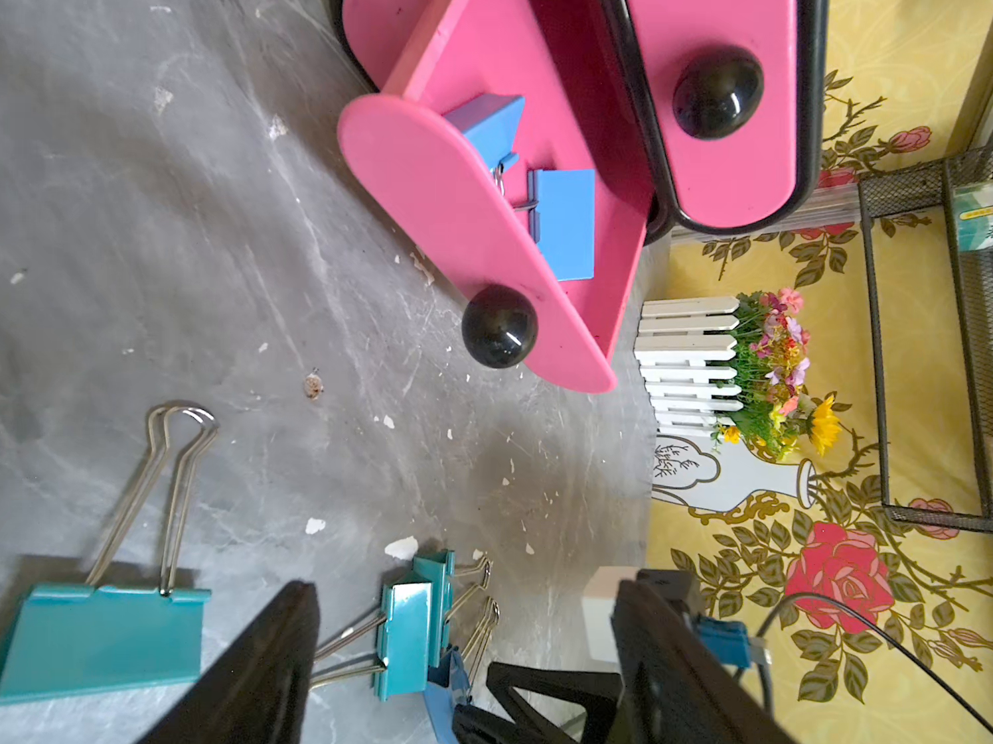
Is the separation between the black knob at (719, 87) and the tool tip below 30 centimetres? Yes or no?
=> yes
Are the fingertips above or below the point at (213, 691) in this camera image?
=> above
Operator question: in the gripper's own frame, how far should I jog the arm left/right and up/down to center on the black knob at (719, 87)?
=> right: 9.7 centimetres / up: 9.7 centimetres
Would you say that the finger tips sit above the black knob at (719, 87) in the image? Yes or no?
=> no
